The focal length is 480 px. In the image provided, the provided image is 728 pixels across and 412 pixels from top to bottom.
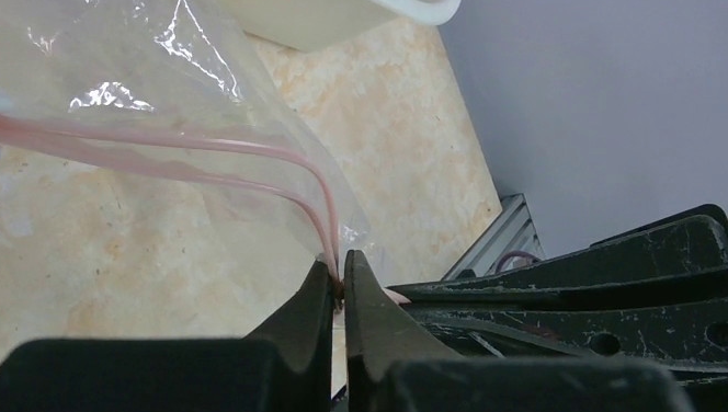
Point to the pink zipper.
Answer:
(198, 148)

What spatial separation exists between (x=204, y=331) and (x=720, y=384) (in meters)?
0.30

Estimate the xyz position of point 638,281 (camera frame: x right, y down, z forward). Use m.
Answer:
(0.096, 0.026, 0.169)

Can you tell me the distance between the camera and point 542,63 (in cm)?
66.1

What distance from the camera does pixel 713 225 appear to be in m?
0.17

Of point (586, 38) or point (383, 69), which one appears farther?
point (586, 38)

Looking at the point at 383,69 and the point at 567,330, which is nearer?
the point at 567,330

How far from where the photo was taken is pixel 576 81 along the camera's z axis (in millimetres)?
646

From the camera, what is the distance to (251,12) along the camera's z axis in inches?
14.25

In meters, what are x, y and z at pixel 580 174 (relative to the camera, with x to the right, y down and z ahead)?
(0.313, -0.046, 0.699)

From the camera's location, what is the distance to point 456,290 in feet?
0.60

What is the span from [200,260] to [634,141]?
1.883ft

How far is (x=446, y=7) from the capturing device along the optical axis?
0.38 m

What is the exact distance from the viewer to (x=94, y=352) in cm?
3.2

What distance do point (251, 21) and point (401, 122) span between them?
236 mm

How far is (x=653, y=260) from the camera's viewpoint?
17.0cm

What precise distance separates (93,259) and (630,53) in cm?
62.8

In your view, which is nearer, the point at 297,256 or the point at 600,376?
the point at 600,376
